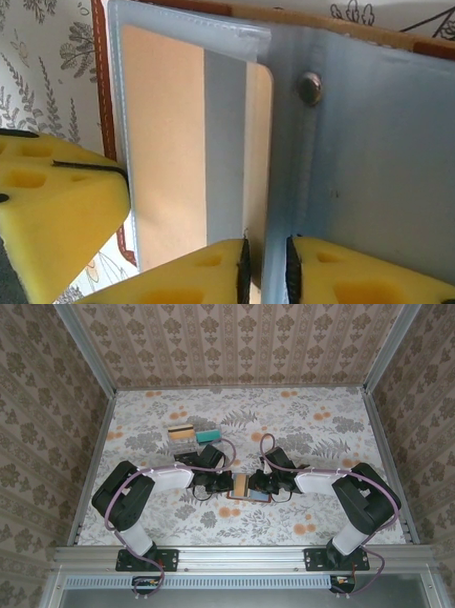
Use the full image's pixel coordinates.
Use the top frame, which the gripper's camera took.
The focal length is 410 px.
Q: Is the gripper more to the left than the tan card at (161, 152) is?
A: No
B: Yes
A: A
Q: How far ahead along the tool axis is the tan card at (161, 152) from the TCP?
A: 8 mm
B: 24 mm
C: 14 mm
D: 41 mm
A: B
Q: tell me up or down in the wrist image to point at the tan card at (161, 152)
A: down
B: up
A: B
